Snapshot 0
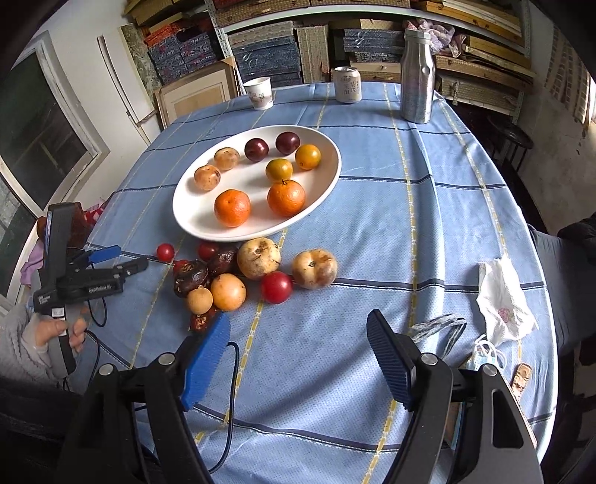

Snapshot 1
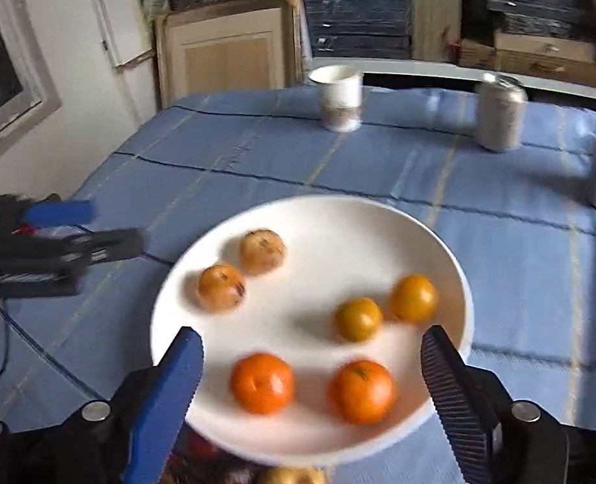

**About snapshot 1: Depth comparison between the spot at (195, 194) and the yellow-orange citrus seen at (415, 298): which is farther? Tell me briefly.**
Farther: the spot at (195, 194)

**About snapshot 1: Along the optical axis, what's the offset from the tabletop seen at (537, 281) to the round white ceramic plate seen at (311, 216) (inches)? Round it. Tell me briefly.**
3 inches more distance.

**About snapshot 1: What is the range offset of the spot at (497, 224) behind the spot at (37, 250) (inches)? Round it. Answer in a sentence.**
The gap is 8 inches.

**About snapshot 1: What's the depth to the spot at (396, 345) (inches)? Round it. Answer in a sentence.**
The depth is 12 inches.

